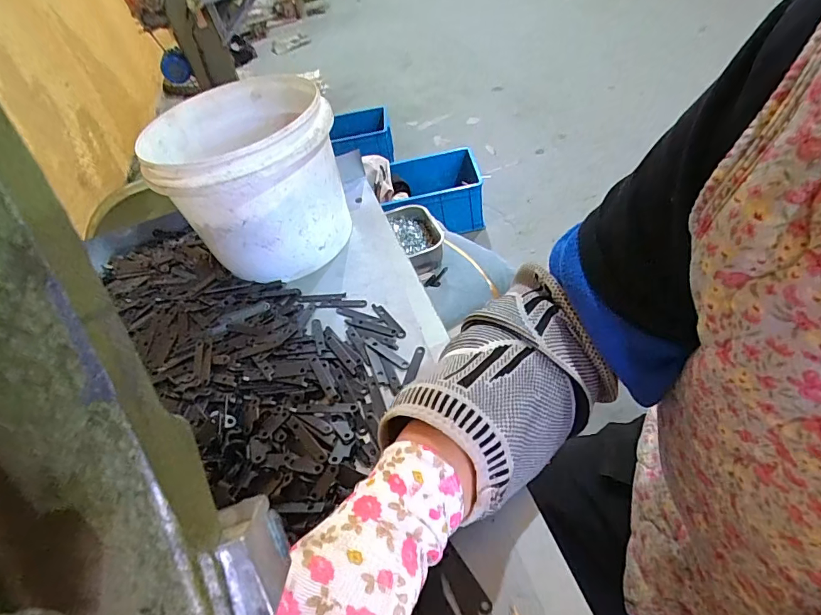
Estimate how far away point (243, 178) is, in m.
0.418
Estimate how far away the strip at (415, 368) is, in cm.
38.2
